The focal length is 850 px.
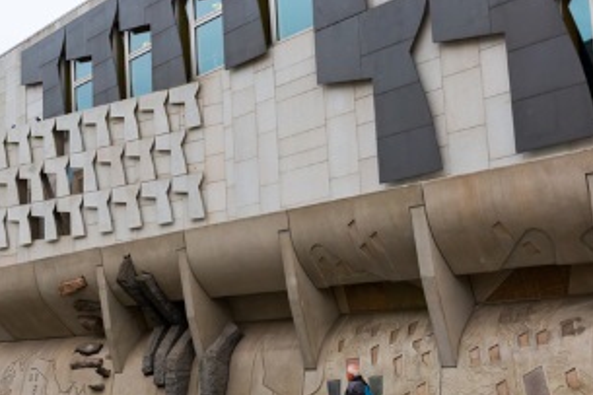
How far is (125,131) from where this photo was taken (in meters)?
22.4

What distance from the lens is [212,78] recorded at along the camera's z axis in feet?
67.4

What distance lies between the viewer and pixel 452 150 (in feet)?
51.1

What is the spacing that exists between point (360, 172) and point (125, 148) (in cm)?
801

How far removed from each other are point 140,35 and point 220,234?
27.2ft

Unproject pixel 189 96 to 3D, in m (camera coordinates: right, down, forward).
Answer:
(-2.65, -2.49, 20.81)

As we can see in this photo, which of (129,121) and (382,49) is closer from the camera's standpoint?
(382,49)

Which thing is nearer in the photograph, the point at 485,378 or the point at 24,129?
the point at 485,378

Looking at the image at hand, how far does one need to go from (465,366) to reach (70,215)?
535 inches

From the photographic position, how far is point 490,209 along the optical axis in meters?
13.5

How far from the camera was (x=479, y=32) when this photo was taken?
598 inches

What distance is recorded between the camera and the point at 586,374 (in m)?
12.6

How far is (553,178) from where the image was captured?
507 inches

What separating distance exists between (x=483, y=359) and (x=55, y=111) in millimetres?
16334

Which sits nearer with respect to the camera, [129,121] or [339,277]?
[339,277]

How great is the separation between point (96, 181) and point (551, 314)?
13.7 meters

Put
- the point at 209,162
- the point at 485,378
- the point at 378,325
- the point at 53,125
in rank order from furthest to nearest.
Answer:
the point at 53,125
the point at 209,162
the point at 378,325
the point at 485,378

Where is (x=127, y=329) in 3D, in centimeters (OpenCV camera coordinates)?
(-415, 324, 2045)

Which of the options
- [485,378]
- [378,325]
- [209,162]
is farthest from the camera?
[209,162]

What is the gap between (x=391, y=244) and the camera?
15.1m

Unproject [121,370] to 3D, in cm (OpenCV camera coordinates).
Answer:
(-426, 421, 2029)

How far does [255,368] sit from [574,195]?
7.74 metres

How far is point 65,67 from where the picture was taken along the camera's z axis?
84.2 ft
